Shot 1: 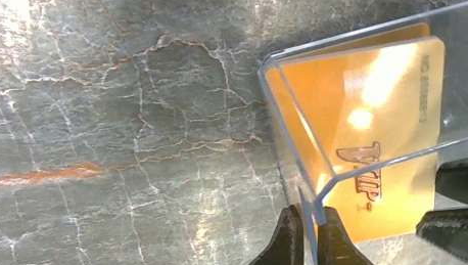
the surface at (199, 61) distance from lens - 14 cm
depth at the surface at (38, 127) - 14 cm
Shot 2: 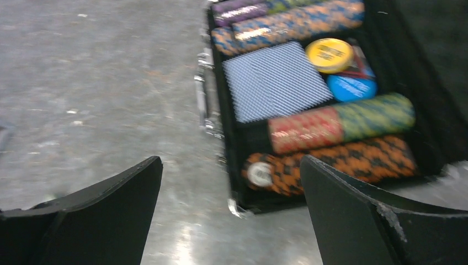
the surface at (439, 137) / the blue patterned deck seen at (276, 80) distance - 17 cm
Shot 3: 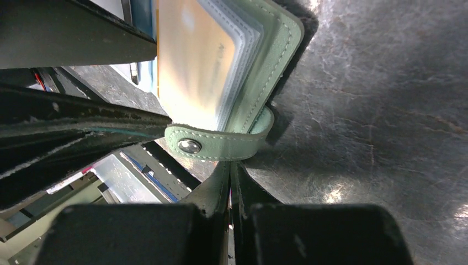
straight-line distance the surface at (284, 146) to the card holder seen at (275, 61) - 5 cm
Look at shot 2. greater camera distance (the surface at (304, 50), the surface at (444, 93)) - the surface at (304, 50)
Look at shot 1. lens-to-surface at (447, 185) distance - 16 cm
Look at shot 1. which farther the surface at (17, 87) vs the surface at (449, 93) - the surface at (449, 93)
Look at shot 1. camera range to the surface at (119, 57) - 13 cm
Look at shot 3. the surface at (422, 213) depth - 9 cm
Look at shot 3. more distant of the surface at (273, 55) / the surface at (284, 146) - the surface at (284, 146)
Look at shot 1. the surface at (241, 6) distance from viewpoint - 13 cm
